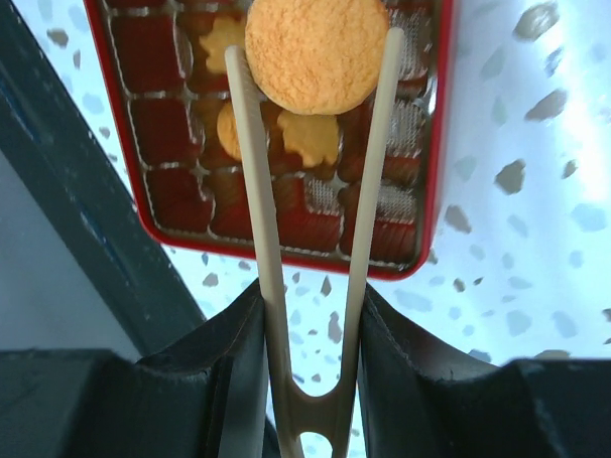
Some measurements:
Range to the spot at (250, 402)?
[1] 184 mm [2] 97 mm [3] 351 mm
2
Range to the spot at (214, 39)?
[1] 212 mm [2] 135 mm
1
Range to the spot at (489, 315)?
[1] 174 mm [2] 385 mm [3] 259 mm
3
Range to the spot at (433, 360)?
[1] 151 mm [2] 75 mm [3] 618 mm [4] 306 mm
2
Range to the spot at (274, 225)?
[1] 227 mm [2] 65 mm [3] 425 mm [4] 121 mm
4
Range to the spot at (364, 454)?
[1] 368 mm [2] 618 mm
1
